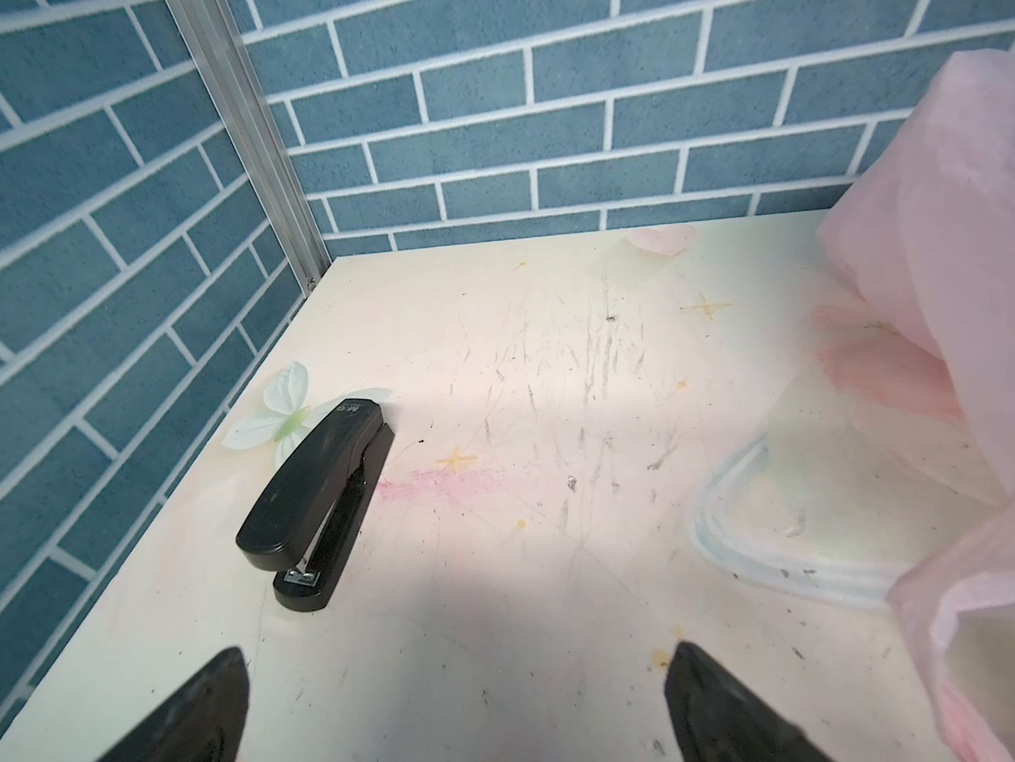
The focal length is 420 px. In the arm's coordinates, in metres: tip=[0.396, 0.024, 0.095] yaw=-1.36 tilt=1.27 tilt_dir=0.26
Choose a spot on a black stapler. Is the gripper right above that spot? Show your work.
Black stapler: at (316, 502)
Spot straight below the gripper: (490, 751)
Gap right in the picture ≈ -0.070 m
Gap up in the picture ≈ 0.083 m
Picture right, in the arm's axes = (cos(yaw), sin(yaw)) = (cos(-1.36), sin(-1.36)) = (0.209, -0.978)
Picture up, in the arm's axes = (-sin(yaw), cos(yaw)) = (0.978, 0.209)
Move = gap right * picture right + gap up * picture up = -0.070 * (0.209, -0.978) + 0.083 * (0.978, 0.209) = (0.067, 0.086) m
Target = tip + move = (0.396, 0.024) + (0.067, 0.086) = (0.463, 0.110) m
Distance to move = sqrt(0.067^2 + 0.086^2) = 0.109 m
Lined up (within 0.02 m)? 0.109 >= 0.02, so no
